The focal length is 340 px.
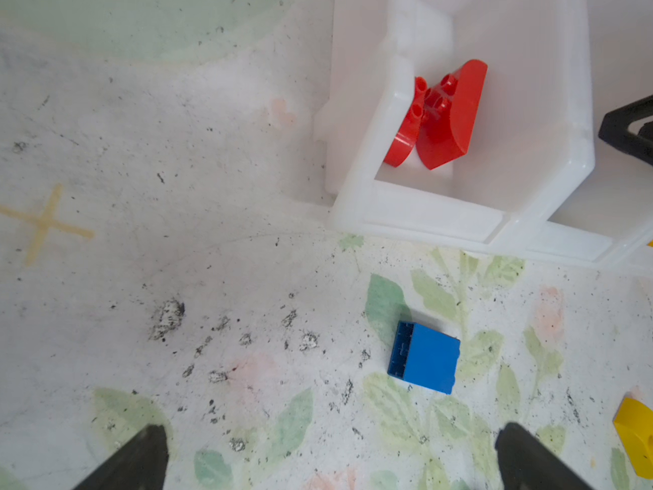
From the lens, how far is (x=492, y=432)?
0.744ft

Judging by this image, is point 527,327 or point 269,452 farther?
point 527,327

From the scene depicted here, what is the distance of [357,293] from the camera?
7.57 inches

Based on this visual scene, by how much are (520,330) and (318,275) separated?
0.560 ft

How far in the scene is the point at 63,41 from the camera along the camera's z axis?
0.478ft

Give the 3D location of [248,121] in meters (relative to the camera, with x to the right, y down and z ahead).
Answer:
(-0.040, -0.059, 0.176)

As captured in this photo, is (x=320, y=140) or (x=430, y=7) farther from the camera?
(x=430, y=7)

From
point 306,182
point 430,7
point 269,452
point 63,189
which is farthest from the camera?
point 430,7

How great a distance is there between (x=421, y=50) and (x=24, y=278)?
247 millimetres

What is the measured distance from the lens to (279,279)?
17.4cm

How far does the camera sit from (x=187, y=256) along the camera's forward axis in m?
0.16

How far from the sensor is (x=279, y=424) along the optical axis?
16.5 cm

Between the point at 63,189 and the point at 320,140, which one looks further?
the point at 320,140

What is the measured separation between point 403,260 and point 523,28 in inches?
5.58

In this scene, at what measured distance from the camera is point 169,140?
159 mm

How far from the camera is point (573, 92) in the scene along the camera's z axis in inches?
6.87

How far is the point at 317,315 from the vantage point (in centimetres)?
18.0

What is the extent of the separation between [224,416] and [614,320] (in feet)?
1.17

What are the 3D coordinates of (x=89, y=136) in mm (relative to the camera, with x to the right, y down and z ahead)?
(-99, -42, 146)

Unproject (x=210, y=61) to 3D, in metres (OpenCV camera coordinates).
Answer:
(-0.057, -0.084, 0.171)

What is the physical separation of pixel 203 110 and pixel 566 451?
0.34m

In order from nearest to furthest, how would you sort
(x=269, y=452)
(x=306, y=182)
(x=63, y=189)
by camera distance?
(x=63, y=189), (x=269, y=452), (x=306, y=182)

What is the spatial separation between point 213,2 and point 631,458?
18.16 inches
